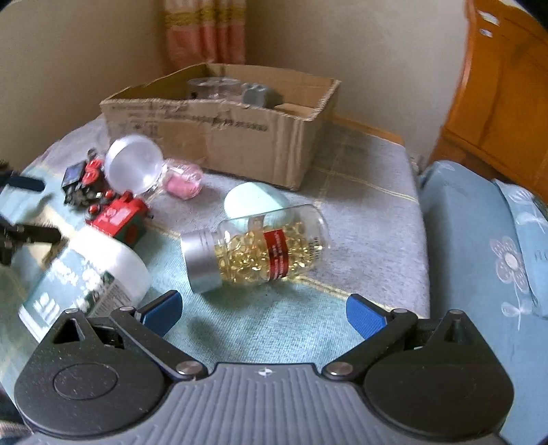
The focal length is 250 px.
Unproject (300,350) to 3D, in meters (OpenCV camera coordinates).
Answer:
(0.022, 0.069, 0.143)

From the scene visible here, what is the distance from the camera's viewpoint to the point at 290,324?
155mm

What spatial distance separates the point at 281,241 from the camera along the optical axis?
153mm

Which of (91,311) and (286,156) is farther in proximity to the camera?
(286,156)

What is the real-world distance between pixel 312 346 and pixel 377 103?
0.877 m

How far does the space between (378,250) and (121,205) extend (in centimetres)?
21.6

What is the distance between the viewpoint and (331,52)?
0.685 meters

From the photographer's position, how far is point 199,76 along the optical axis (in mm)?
390

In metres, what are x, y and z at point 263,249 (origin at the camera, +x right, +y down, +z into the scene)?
(-0.001, 0.008, 0.151)

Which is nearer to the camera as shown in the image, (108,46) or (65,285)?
(65,285)

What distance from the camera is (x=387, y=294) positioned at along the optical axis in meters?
0.173

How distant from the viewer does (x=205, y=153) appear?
0.241m

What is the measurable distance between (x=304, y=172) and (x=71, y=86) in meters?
0.633

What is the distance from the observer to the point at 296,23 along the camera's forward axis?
0.647 m

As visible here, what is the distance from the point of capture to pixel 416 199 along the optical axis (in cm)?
26.0

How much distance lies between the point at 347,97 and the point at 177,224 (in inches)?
32.73

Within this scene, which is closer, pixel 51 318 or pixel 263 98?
pixel 51 318

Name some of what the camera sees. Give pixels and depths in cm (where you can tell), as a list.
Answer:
- pale green oval case [257,205]: 20.0 cm
- capsule bottle [257,246]: 15.1 cm
- blue floral bedding [486,257]
